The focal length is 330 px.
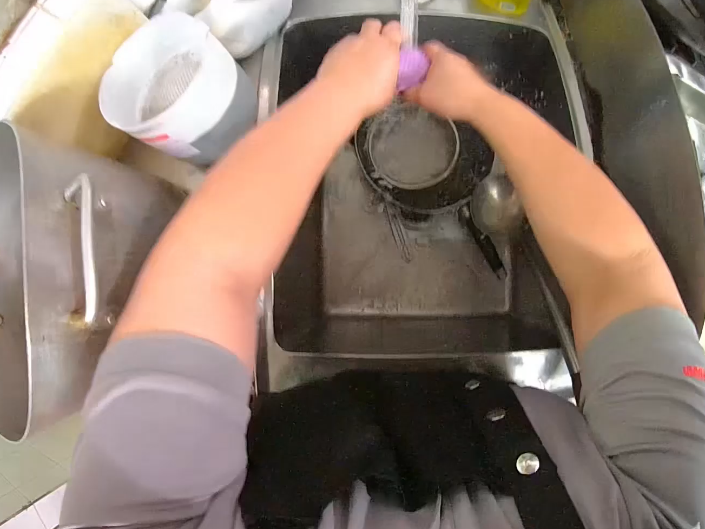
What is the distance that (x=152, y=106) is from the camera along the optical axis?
1.054ft

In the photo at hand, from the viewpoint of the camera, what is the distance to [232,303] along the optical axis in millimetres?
205

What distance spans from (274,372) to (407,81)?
0.401m

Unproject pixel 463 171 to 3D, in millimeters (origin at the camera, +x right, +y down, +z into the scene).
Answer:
(215, -182, 605)

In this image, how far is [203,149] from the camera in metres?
0.356

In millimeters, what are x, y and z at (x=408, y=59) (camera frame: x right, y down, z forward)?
(64, -238, 330)

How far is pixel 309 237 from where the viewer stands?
0.701 meters

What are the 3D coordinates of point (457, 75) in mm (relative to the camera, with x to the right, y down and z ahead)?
(112, -204, 304)

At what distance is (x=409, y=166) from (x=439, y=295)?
0.277m

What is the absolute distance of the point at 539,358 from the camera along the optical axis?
39.2 centimetres

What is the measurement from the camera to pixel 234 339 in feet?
0.656

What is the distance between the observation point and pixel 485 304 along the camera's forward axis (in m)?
0.678

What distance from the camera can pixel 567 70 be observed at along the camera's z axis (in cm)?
37.1

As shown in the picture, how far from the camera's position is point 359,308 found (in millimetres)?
693
